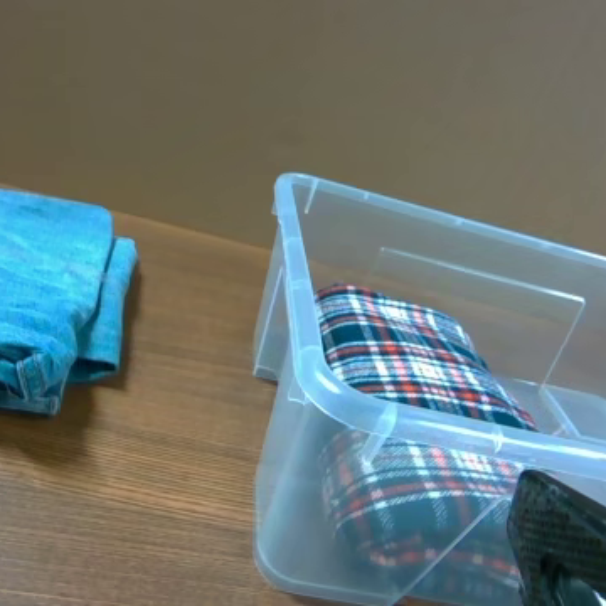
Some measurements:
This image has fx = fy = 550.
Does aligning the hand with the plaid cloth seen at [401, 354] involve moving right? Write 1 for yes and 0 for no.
1

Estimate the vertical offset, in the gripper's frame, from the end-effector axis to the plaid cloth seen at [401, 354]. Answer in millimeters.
The TCP, moving up or down in the gripper's frame to center on the plaid cloth seen at [401, 354], needs to go 118 mm down.

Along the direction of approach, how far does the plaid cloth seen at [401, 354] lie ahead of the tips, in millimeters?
Projected onto the approach axis, the distance from the fingertips to the plaid cloth seen at [401, 354] comes to 243 mm.

